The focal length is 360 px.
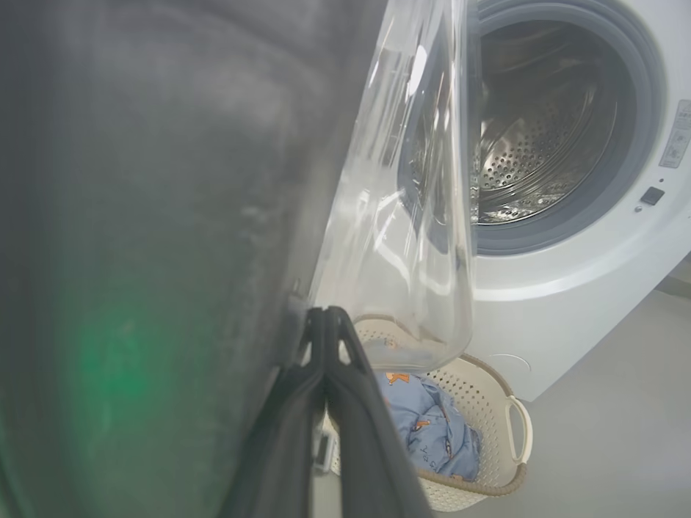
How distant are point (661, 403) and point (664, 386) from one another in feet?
0.22

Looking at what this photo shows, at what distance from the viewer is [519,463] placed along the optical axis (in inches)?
21.31

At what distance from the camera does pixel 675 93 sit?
39.0 cm

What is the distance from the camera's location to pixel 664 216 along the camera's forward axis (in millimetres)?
469

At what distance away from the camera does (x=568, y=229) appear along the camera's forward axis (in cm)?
53.4

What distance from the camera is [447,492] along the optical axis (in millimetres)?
483

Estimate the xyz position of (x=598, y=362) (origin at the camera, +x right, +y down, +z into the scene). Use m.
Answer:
(0.599, 0.246, 0.874)

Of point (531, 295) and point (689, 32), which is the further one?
point (531, 295)

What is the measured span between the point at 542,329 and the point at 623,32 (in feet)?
1.37

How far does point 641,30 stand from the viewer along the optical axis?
13.97 inches

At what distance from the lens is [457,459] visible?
21.19 inches

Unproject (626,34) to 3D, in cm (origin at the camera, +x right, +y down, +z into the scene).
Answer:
(30.2, -24.1, 37.9)

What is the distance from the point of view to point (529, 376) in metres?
0.66

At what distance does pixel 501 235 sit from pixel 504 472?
0.35 meters

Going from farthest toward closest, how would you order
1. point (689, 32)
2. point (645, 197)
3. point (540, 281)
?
1. point (540, 281)
2. point (645, 197)
3. point (689, 32)

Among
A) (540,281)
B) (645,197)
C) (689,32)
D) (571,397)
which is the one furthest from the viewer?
(571,397)

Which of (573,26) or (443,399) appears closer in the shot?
(573,26)

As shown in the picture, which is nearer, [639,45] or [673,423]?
[639,45]

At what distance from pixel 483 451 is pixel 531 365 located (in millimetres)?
170

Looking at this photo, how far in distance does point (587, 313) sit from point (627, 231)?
0.14m

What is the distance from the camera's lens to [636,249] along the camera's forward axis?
502mm

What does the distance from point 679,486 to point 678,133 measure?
2.185ft

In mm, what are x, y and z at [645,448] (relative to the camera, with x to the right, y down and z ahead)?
(587, 373, 715)
